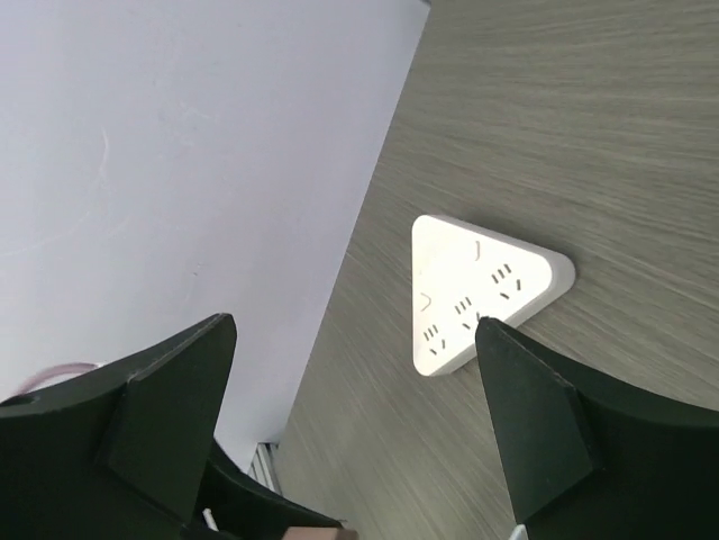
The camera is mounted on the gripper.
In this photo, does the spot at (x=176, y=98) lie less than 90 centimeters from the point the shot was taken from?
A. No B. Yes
B
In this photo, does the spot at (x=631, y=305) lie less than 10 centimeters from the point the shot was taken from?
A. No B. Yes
A
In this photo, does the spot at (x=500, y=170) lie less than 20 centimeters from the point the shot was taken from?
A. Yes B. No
B
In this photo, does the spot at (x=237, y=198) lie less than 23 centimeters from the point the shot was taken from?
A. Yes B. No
B
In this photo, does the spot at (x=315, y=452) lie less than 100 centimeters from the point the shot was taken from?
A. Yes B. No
A
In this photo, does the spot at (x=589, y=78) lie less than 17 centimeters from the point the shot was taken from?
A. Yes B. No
B
